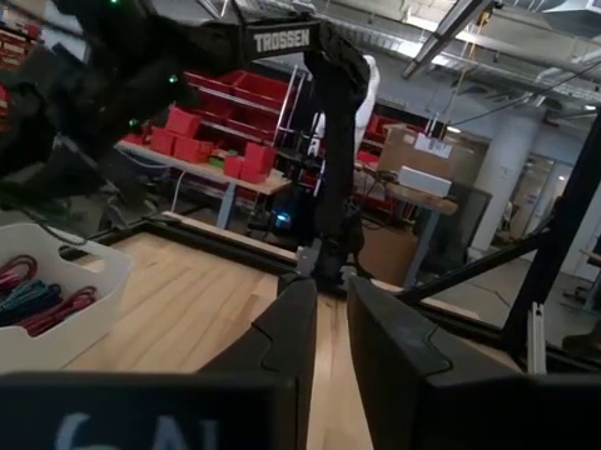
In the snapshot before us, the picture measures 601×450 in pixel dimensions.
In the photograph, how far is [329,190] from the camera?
710mm

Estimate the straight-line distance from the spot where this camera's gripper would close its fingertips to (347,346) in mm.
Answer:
496

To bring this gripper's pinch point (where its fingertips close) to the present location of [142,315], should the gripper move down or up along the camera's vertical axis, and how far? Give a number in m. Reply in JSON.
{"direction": "down", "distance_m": 0.090}

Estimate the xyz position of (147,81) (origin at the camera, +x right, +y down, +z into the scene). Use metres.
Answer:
(-0.146, -0.136, 0.384)

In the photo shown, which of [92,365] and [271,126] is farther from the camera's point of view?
[271,126]

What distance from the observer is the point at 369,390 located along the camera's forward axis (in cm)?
8.6

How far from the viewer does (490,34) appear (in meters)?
3.79

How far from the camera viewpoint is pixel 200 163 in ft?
7.62

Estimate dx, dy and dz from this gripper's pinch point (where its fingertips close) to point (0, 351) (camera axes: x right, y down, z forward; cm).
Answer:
(-21.6, 6.7, 16.5)

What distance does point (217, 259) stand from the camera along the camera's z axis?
0.75m

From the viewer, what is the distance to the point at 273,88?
365.3 cm

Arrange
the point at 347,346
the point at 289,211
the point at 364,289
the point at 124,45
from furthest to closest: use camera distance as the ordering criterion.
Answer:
the point at 289,211, the point at 347,346, the point at 124,45, the point at 364,289

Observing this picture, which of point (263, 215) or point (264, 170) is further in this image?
point (263, 215)

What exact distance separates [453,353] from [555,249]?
763mm

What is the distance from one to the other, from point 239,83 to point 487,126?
9.546 ft

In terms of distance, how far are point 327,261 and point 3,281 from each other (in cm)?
49.8

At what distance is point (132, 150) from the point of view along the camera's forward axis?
2.27 m

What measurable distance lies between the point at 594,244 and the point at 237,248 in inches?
205.91

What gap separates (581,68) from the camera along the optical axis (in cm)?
375.6

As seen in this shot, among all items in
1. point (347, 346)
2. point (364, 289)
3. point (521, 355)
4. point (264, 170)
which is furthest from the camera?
point (264, 170)

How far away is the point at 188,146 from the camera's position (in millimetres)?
2258

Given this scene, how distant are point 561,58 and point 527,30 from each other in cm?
41.1

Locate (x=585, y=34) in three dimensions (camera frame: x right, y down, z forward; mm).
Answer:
(2247, -1507, 3175)

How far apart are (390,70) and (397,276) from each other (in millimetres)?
3176

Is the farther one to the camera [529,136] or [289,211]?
[529,136]

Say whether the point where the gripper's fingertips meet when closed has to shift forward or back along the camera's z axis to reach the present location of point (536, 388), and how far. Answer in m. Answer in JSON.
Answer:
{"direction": "back", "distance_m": 0.073}

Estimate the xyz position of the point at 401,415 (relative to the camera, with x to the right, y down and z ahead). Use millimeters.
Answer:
(17, 33, 69)
